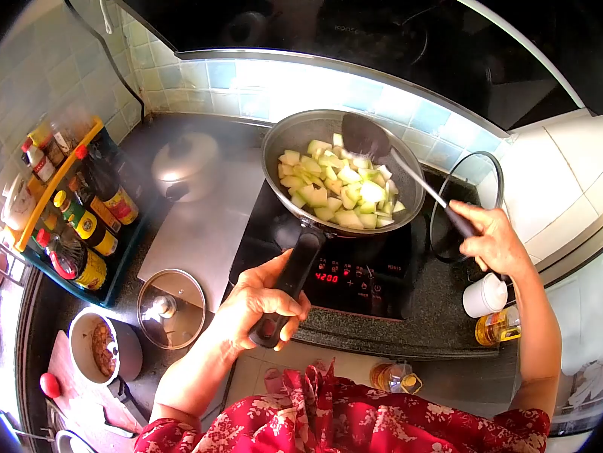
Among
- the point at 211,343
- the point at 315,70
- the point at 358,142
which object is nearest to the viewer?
the point at 211,343

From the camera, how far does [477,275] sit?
0.52 meters

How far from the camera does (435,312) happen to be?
0.51m

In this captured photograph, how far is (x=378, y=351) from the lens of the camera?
1.520 feet

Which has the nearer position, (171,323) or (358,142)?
(358,142)

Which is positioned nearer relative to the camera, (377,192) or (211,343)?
(211,343)

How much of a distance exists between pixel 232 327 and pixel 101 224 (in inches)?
19.10

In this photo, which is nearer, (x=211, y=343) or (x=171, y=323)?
(x=211, y=343)

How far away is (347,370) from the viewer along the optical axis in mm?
1128

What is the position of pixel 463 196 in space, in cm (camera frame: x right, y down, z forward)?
(56.1, -10.4, 65.5)

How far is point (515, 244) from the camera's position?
18.7 centimetres

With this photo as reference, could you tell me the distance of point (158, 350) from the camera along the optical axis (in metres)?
0.41

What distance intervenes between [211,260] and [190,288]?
3.40 inches

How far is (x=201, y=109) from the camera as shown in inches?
26.32

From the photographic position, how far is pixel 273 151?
1.409 ft

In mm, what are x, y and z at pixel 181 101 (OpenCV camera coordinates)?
(-420, -436, 644)

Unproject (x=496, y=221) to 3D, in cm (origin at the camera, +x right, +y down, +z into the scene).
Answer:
(23.7, -0.6, 20.7)

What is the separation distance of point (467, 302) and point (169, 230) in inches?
33.81

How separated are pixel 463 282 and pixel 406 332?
0.26 m

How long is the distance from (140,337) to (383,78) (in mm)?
850

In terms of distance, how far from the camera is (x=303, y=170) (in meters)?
0.45

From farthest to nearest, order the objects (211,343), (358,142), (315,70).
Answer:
1. (315,70)
2. (358,142)
3. (211,343)

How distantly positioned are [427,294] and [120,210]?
2.799ft
